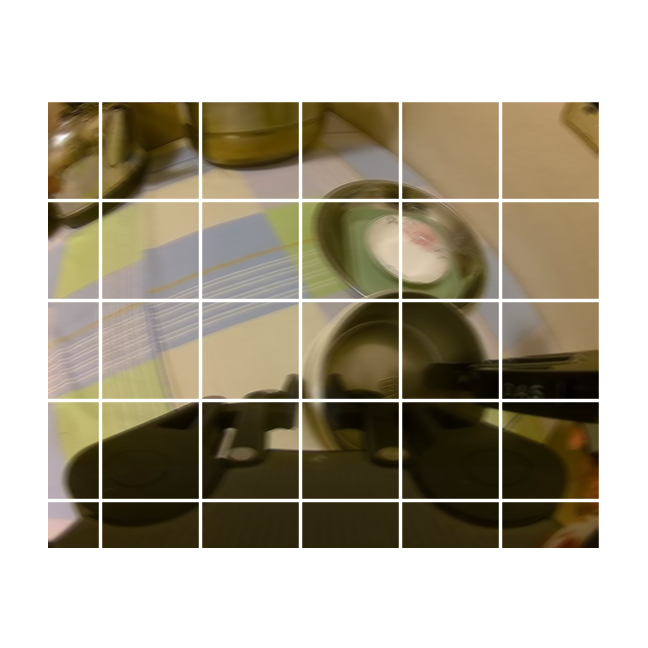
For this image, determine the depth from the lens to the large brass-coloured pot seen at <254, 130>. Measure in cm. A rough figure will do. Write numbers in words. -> Twenty-nine centimetres.
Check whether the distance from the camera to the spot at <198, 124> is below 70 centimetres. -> Yes.
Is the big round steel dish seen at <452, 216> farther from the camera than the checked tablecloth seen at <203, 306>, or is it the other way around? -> The big round steel dish.
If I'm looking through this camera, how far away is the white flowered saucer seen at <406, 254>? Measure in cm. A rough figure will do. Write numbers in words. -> Twenty-nine centimetres.
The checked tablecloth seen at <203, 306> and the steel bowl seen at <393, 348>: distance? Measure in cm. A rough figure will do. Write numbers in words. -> Nineteen centimetres.
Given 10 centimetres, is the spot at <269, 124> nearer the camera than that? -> No.
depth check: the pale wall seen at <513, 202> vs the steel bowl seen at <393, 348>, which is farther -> The pale wall.
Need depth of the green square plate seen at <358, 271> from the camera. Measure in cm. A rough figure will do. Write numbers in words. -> Twenty-seven centimetres.
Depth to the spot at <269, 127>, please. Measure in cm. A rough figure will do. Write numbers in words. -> Twenty-nine centimetres.
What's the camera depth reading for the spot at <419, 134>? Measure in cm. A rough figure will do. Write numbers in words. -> Thirty-five centimetres.
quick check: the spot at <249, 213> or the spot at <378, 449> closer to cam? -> The spot at <378, 449>.
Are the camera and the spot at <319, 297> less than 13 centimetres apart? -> No.
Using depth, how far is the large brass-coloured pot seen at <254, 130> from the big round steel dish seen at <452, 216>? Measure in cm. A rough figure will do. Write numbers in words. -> Thirty centimetres.
